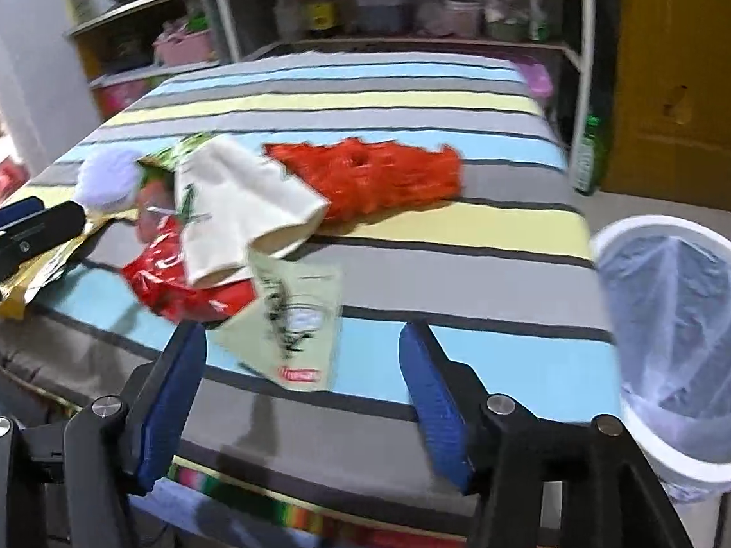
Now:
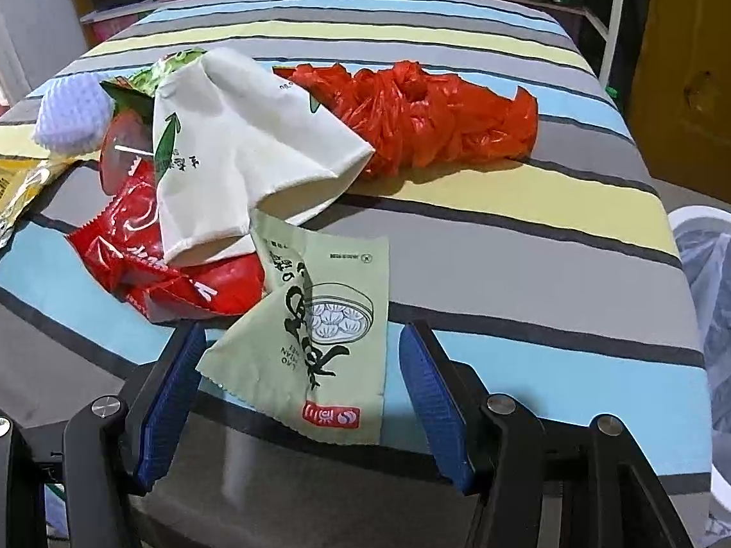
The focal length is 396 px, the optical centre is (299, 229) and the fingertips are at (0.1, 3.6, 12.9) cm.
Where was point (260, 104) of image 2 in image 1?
[250, 175]
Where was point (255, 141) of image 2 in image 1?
[247, 201]
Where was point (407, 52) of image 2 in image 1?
[373, 116]
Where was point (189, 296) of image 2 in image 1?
[207, 308]
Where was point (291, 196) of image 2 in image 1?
[273, 238]
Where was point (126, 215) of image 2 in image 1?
[159, 256]
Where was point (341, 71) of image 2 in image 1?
[307, 147]
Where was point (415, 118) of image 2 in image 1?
[359, 178]
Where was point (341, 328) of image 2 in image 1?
[308, 322]
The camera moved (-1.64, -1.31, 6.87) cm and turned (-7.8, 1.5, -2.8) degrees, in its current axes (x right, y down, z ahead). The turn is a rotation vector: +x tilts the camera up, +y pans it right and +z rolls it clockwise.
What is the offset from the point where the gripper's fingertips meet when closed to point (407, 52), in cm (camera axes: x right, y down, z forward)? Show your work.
Match in image 1: (373, 116)
Lens distortion: too large to triangulate
Depth ≈ 28.4 cm
Right of the camera ≈ 8.6 cm
Down from the camera ≈ -14.1 cm
From the fingertips = (right, down, depth) − fingertips = (8.6, -14.1, 28.4) − (0.1, 3.6, 12.9) = (8.5, -17.7, 15.5) cm
Between the fingers? no
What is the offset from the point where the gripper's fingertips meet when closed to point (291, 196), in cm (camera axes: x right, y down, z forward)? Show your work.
Match in image 1: (273, 238)
Lens distortion: small
Without the rotation = (273, 238) rotated by (7.8, -1.5, 2.8) degrees = (263, 182)
Parallax in x = 263 − 291 = -28 px
Pixels from centre = 263 − 299 = -36 px
Depth = (focal length × move right − pixels from centre × move ahead) ÷ parallax = (396 × (-1.64) − (-36) × 6.87) ÷ (-28) = (-649.44 − (-247.32)) ÷ (-28) = -402.12 ÷ (-28) = 14.4 cm
Right of the camera = (x − centre x) × depth ÷ focal length = (291 − 299) × 14.4 ÷ 396 = -0.3 cm
Down from the camera = (y − centre y) × depth ÷ focal length = (196 − 229) × 14.4 ÷ 396 = -1.2 cm
From the fingertips = (right, down, depth) − fingertips = (-0.3, -1.2, 14.4) − (0.1, 3.6, 12.9) = (-0.4, -4.8, 1.5) cm
Between the fingers? no
